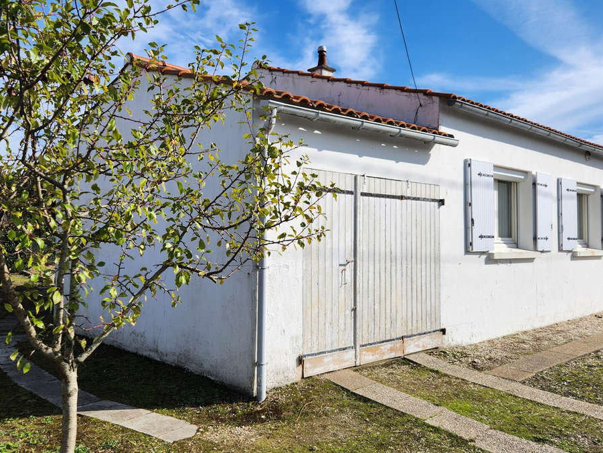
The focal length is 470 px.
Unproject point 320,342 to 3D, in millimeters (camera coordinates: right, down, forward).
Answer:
(202, 1246, 4996)

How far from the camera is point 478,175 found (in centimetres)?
704

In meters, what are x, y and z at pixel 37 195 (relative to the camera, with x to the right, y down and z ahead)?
(-1.39, -0.16, 2.45)

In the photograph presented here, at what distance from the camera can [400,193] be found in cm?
590

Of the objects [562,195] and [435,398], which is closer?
[435,398]

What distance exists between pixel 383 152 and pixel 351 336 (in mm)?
2268

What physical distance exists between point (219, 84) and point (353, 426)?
2.97 meters

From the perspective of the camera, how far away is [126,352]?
639cm

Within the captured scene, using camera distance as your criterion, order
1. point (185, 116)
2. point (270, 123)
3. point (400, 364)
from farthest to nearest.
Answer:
point (400, 364) > point (270, 123) > point (185, 116)

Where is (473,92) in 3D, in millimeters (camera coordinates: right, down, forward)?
(2654, -2072, 7173)

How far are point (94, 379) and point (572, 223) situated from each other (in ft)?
28.2

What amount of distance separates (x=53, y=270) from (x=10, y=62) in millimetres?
991

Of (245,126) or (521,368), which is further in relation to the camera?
(521,368)

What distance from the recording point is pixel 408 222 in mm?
5975

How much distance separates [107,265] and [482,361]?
5473mm

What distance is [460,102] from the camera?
659cm

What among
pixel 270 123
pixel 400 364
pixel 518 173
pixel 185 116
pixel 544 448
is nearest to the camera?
pixel 185 116

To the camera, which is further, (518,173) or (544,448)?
(518,173)

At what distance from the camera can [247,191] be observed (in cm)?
471

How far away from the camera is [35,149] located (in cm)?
246

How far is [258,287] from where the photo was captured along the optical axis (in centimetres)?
448

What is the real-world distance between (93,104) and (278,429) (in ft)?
9.42

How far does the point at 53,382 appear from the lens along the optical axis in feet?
16.6
